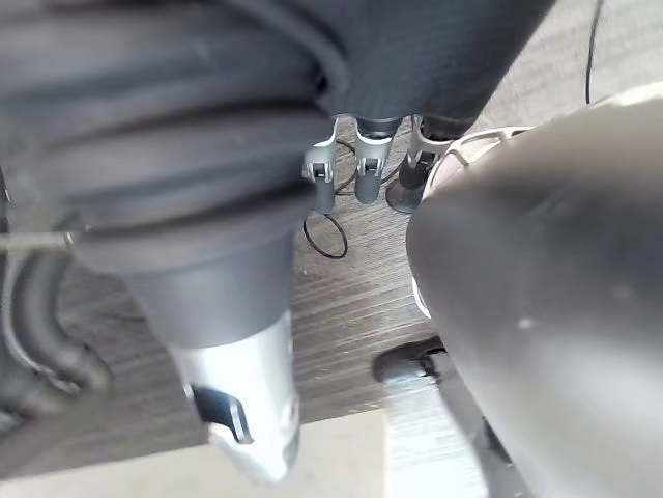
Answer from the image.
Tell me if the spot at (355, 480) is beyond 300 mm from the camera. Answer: yep
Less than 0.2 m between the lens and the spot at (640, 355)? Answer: yep
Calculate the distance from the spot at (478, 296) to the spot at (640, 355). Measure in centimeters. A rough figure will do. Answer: 5 cm
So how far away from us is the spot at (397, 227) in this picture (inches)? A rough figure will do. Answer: 24 in
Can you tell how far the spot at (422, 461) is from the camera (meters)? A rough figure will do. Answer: 0.68 m
